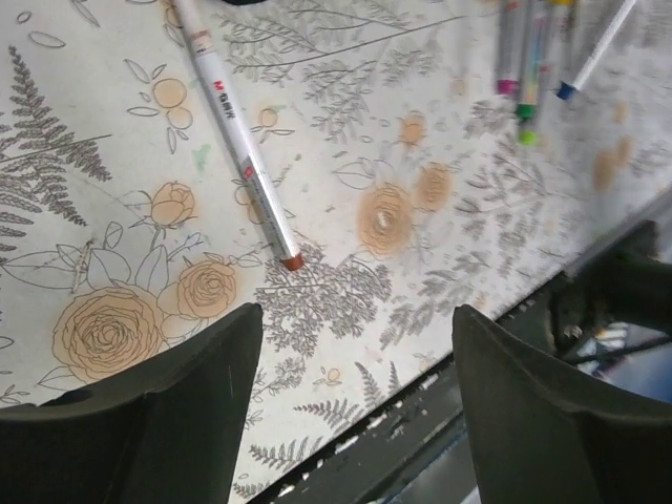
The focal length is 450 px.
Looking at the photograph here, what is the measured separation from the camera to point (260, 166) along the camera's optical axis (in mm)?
200

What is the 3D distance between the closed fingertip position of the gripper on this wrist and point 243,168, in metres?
0.09

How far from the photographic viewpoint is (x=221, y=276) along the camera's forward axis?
0.21m

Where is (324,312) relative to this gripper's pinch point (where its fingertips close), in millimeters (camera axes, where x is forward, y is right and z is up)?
(94, -12, -11)

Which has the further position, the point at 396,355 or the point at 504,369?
the point at 396,355

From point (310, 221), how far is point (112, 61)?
0.346 ft

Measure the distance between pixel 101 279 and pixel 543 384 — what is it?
0.16 meters

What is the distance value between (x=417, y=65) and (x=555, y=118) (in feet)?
0.50

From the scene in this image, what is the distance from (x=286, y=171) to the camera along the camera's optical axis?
0.22m

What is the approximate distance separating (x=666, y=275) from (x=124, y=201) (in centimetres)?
41.6

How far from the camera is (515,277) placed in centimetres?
34.0

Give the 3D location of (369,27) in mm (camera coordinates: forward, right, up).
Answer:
(231, 17, 115)

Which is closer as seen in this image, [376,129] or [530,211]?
[376,129]

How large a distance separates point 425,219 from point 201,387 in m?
0.20

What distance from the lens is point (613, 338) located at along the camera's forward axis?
0.46 metres

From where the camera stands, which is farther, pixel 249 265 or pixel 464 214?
pixel 464 214

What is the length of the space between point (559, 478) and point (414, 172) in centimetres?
21.4

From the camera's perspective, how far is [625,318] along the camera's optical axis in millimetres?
398

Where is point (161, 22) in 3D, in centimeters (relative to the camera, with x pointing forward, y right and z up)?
(17.7, -6.7, 8.8)

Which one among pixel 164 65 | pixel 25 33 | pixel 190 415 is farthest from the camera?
pixel 164 65

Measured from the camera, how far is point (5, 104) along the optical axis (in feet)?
0.51

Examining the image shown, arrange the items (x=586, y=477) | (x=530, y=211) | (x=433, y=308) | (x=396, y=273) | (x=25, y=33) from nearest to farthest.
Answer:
(x=586, y=477) < (x=25, y=33) < (x=396, y=273) < (x=433, y=308) < (x=530, y=211)

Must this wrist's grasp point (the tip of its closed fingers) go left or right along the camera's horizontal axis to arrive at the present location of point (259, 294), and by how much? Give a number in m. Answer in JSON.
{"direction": "left", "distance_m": 0.043}

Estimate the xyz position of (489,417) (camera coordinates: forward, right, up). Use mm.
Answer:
(102, 36, -39)

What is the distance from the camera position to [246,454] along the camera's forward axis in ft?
0.75

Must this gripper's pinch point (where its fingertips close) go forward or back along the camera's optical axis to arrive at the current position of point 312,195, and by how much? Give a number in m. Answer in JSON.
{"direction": "forward", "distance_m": 0.078}

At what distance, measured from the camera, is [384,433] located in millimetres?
281
